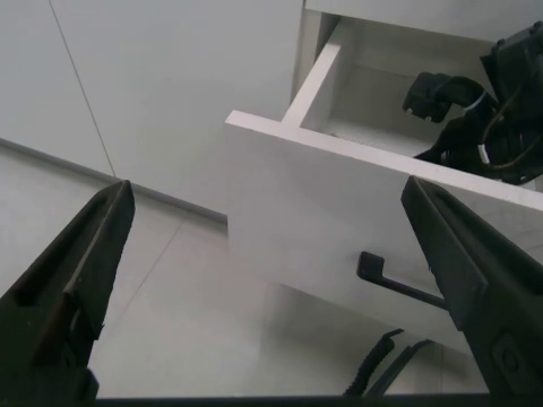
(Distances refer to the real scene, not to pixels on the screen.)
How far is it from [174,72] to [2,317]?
1.621 feet

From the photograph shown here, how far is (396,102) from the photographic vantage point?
1.910ft

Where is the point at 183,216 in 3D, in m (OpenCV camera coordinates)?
(-0.192, 0.029, 0.787)

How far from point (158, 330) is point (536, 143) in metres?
0.594

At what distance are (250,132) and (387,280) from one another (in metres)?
0.164

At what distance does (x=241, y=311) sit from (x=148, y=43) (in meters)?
0.465

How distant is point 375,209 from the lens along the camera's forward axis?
286 mm

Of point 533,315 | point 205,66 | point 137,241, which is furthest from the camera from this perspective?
point 137,241

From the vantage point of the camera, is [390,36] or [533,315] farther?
[390,36]

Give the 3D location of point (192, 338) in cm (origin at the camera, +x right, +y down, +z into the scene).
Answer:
(-14.0, 23.8, 63.4)

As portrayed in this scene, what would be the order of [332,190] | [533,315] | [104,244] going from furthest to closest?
1. [332,190]
2. [104,244]
3. [533,315]

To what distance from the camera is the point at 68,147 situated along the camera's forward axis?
716mm

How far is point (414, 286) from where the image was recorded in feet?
1.076

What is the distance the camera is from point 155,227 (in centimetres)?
76.3

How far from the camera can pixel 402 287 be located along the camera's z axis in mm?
308

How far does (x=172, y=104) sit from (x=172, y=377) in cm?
44.1

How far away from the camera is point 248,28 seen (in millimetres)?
435

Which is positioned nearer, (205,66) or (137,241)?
(205,66)

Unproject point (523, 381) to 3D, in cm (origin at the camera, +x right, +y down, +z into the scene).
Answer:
(5.1, 3.6, 7.8)

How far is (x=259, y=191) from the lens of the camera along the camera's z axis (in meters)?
0.316

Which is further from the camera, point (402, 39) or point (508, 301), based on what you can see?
point (402, 39)

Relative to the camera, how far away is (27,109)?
26.32 inches

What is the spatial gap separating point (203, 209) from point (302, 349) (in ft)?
1.127
